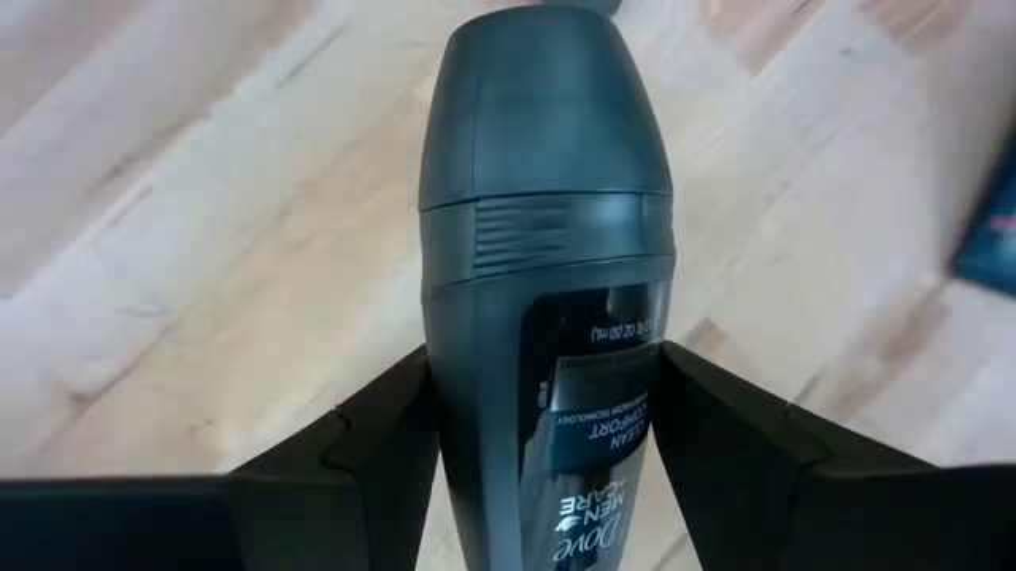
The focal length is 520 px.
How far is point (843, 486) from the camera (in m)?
0.055
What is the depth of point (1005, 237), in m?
0.180
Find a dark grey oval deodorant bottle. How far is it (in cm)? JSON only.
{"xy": [548, 237], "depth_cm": 7.8}
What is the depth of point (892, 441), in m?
0.181
